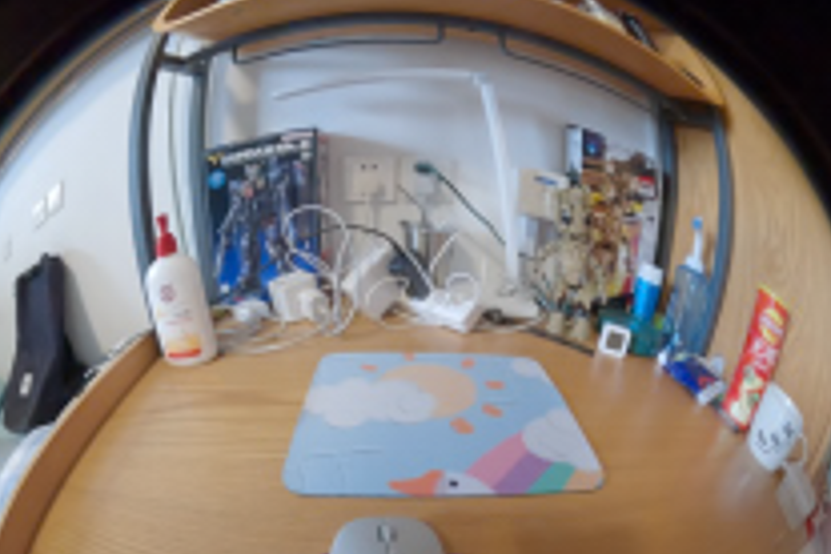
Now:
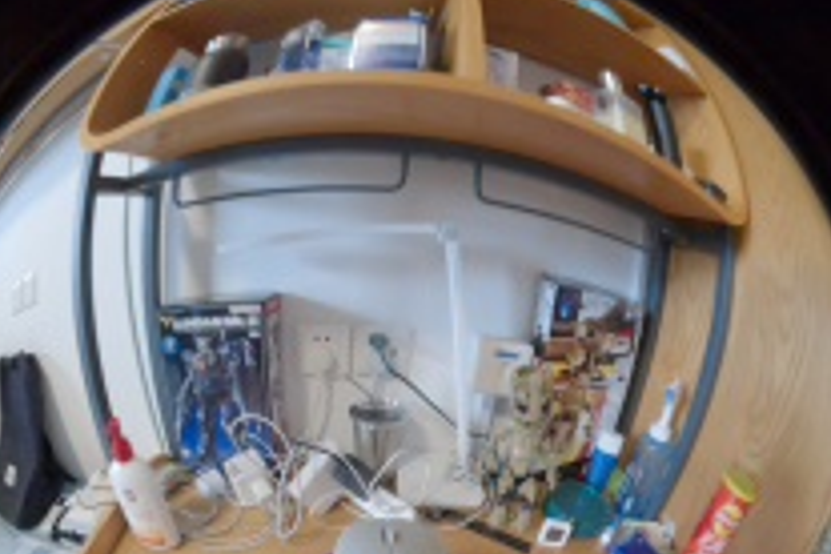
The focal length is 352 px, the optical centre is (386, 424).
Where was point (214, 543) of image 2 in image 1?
[258, 349]
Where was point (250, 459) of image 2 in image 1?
[297, 275]
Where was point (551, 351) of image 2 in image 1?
[586, 181]
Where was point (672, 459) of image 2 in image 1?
[710, 293]
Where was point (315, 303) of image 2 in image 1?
[360, 138]
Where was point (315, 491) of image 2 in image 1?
[369, 288]
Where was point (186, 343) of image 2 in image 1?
[234, 174]
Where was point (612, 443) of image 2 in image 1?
[653, 275]
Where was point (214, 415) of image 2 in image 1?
[259, 239]
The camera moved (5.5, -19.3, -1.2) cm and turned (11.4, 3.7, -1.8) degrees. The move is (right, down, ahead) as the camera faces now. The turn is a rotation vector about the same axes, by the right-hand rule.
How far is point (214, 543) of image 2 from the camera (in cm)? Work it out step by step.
Match in image 1: (258, 349)
Lens distortion: too large to triangulate
Depth ≈ 45.1 cm
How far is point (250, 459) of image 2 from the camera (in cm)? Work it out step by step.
Match in image 1: (297, 275)
Lens distortion: too large to triangulate
Depth ≈ 54.9 cm
